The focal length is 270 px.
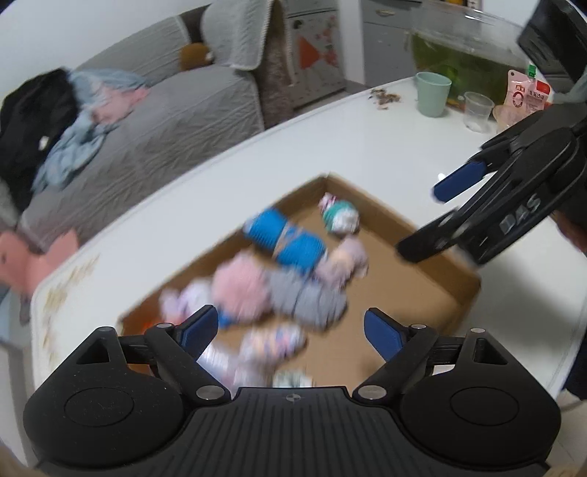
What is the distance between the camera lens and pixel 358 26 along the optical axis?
1.089 metres

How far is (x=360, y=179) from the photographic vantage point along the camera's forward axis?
375mm

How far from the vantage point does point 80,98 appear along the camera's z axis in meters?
0.809

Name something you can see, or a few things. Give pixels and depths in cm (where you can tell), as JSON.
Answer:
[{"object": "snack pouch", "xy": [528, 92]}, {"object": "clear plastic cup", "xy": [477, 110]}, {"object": "green cup", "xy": [433, 94], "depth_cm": 41.4}, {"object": "shallow cardboard box", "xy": [433, 283], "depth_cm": 26.3}]

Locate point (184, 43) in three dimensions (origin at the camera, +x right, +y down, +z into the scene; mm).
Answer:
(-560, -1053, 1039)

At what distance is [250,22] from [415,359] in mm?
1139

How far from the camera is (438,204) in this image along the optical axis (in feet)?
1.080

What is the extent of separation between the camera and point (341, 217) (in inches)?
11.59

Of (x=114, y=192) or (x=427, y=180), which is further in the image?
(x=114, y=192)

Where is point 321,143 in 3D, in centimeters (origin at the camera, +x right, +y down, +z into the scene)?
(4.8, -17.6, 44.0)

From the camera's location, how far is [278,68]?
1016 millimetres

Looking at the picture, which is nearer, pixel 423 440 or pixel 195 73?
pixel 423 440

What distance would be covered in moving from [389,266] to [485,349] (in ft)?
0.699

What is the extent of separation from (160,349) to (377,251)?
0.262 meters

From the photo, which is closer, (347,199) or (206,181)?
(347,199)

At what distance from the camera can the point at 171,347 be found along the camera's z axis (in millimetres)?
79

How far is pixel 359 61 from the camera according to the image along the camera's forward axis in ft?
4.189

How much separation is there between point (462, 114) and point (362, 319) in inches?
20.27
